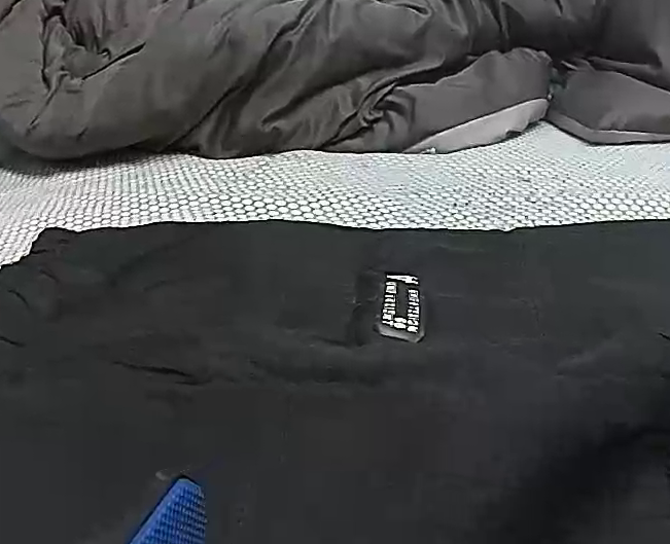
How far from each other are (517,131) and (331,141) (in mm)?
230

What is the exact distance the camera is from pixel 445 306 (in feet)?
1.172

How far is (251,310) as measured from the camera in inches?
14.47

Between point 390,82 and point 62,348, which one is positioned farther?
point 390,82

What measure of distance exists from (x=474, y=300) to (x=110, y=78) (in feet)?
1.892

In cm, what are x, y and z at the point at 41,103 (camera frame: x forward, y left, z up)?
(72.2, 38.1, 21.2)

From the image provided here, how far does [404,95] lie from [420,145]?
64 millimetres

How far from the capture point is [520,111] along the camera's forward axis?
741 mm

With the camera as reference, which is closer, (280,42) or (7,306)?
(7,306)

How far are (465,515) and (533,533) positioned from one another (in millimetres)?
22

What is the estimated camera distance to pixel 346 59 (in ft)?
2.316

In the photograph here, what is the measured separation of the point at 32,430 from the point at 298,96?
52.7cm

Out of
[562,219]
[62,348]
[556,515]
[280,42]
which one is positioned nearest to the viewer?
[556,515]

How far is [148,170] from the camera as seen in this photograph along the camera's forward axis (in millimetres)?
689

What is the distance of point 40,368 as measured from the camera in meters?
0.302

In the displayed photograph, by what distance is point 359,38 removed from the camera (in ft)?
2.324

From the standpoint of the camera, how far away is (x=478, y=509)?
187 millimetres

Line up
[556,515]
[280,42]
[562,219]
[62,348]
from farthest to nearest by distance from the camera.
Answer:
[280,42] → [562,219] → [62,348] → [556,515]

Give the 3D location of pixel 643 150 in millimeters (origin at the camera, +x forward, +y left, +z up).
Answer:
(692, -370, 154)

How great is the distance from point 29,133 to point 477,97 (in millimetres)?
548

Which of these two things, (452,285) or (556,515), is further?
(452,285)

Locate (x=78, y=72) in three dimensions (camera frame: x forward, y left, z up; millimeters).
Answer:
(765, 351, 263)

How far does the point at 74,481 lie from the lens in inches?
8.91
